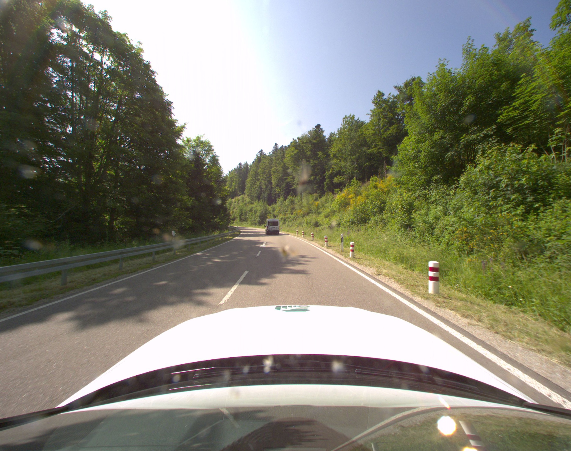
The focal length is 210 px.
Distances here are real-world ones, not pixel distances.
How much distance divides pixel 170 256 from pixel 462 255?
39.8 ft

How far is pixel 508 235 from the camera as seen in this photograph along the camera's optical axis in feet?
18.9

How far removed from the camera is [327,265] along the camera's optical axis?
26.4ft

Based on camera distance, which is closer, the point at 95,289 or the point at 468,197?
the point at 95,289

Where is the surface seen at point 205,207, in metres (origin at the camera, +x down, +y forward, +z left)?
(-2.65, 33.83, 13.29)

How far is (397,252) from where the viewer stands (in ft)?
29.2

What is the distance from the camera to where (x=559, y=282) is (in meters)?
3.91

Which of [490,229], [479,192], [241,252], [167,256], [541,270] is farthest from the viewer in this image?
[241,252]

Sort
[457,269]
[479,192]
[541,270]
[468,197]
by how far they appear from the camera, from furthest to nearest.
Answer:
1. [468,197]
2. [479,192]
3. [457,269]
4. [541,270]

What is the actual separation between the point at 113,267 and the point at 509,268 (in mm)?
12266

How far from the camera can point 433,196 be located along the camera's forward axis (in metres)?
12.6

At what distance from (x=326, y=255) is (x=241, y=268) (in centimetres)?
467

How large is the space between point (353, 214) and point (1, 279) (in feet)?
69.3

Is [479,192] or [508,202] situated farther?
[479,192]

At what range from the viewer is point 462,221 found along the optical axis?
7.12 metres

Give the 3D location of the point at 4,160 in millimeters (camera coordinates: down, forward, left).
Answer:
(-4035, 13637, 18156)

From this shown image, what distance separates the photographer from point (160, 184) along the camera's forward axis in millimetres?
22702

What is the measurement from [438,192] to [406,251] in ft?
21.9

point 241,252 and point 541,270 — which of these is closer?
point 541,270

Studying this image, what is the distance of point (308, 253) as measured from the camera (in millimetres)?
11479

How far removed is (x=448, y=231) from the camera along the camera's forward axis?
8967 mm

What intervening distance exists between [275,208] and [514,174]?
232ft

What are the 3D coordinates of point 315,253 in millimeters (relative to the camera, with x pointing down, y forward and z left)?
(1522, 11429, -1412)
